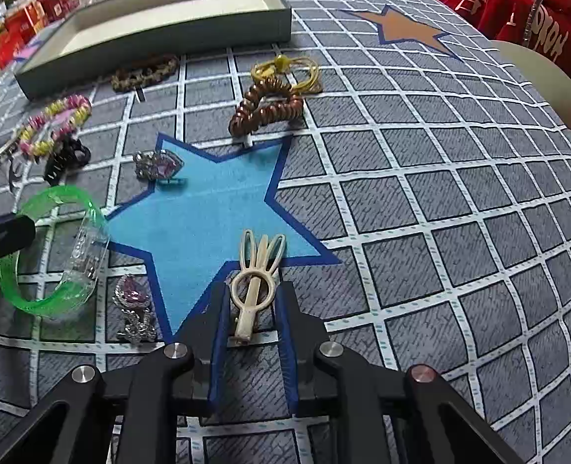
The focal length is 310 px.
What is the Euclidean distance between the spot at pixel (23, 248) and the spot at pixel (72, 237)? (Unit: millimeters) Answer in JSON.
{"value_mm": 33}
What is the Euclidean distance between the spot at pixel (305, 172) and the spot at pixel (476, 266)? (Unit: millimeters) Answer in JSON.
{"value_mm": 112}
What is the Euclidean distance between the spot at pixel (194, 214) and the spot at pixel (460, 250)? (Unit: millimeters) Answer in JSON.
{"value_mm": 147}
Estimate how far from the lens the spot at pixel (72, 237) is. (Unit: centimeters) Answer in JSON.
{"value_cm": 14}
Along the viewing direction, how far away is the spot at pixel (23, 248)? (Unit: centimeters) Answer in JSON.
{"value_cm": 13}
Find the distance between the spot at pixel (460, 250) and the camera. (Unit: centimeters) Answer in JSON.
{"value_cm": 15}
